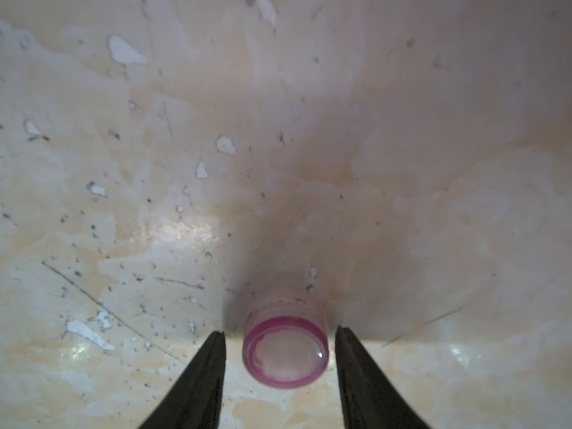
<question>I'm wondering how far the point at (x=215, y=361) is from the lid @ (x=284, y=352).
A. 25 mm
B. 6 mm
C. 12 mm
D. 3 mm</question>
<answer>A</answer>
<question>Do you think the point at (x=292, y=38) or the lid @ (x=284, y=352) is closer to the camera?
A. the lid @ (x=284, y=352)
B. the point at (x=292, y=38)</question>
<answer>B</answer>
<question>Could you estimate how far the point at (x=52, y=385) is from the camera?
A. 231 mm
B. 112 mm</question>
<answer>B</answer>
<question>Tell me if the point at (x=215, y=361) is farther away than the point at (x=114, y=385).
A. Yes
B. No</question>
<answer>B</answer>
<question>Is the gap between the camera and the point at (x=418, y=105) smaller than 29 mm?
A. Yes
B. No</question>
<answer>B</answer>
